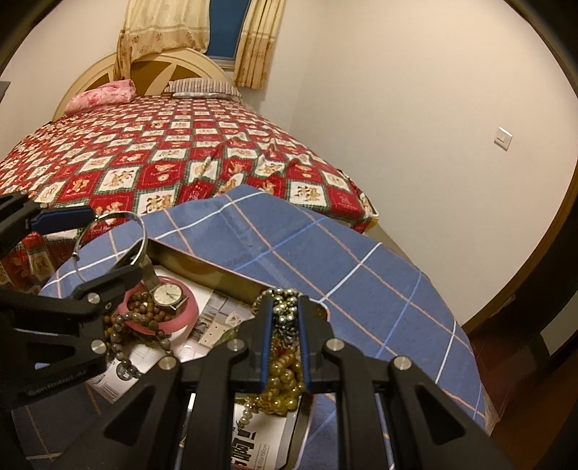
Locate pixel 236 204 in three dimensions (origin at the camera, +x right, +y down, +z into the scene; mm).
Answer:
(-67, -61, 313)

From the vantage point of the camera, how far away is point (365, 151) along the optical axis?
1.45m

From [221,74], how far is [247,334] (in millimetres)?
2231

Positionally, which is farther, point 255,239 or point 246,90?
point 246,90

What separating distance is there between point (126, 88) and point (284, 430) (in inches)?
79.59

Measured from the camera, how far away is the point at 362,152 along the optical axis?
1479mm

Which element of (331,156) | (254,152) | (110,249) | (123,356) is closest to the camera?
(123,356)

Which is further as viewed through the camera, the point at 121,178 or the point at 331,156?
the point at 331,156

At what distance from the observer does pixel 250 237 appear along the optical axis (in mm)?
292

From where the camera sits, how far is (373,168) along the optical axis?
4.643 feet

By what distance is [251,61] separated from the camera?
4.987 ft

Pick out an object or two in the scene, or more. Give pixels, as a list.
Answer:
- dark metallic bead necklace [285, 311]
- pink bangle [184, 315]

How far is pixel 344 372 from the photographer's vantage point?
6.2 cm

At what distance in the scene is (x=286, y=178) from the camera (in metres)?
0.46

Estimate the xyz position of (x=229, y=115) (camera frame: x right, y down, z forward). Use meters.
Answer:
(-0.267, -0.660, 0.949)

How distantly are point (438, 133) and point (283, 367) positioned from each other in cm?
138.5

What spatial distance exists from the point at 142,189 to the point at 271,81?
220.1cm

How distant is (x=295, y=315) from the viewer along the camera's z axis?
4.38 inches
